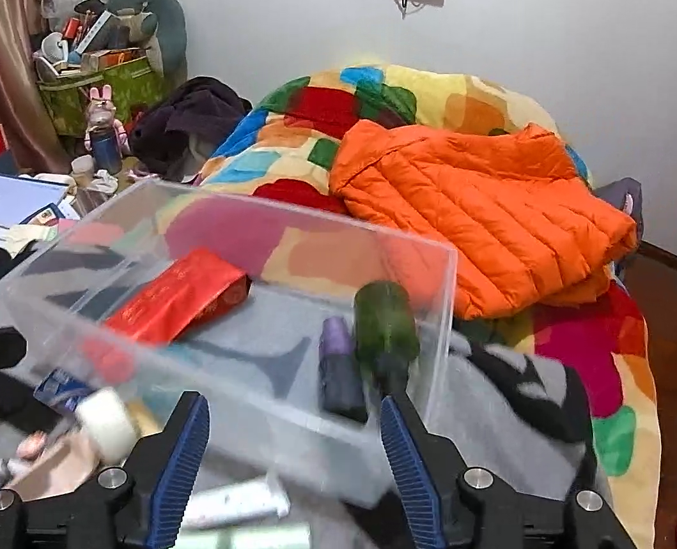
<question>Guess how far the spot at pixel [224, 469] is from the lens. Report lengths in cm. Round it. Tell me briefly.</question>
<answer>Close to 19 centimeters.</answer>
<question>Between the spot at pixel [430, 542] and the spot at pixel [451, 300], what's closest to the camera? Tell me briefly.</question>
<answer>The spot at pixel [430, 542] sits closer.</answer>
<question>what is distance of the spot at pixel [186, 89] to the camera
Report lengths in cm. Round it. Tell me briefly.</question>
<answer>Roughly 99 centimeters.</answer>
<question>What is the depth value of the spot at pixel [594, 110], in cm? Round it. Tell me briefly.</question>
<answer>Looks like 136 centimeters.</answer>
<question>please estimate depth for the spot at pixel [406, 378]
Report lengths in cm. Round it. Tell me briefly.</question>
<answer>That's 23 centimeters.</answer>
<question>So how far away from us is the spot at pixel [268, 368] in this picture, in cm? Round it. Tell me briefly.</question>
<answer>It's roughly 26 centimeters from the lens.</answer>
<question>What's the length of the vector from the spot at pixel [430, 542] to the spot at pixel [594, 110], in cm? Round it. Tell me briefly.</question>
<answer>Approximately 189 centimeters.</answer>
